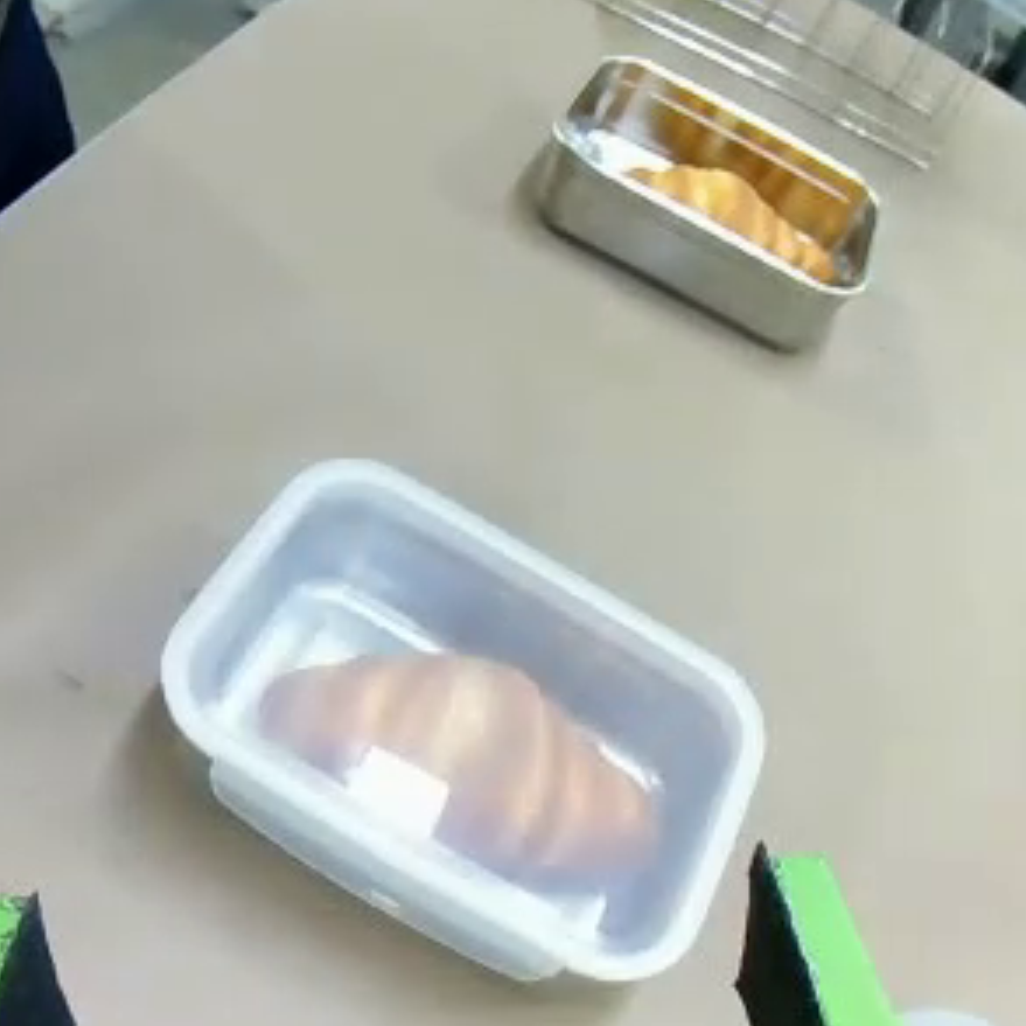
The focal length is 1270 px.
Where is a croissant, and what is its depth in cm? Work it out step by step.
Location: (537, 810)
Edges: (329, 666), (646, 854)
Size in pixels = √((646 − 329)² + (854 − 666)²) = 369 px
True size ≈ 13.4 cm
Depth = focal length × true size / size in pixels = 1270 × 13.4 / 369 = 46.1 cm
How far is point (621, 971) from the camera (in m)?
0.37
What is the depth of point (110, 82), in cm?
216.7
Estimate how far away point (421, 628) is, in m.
0.49
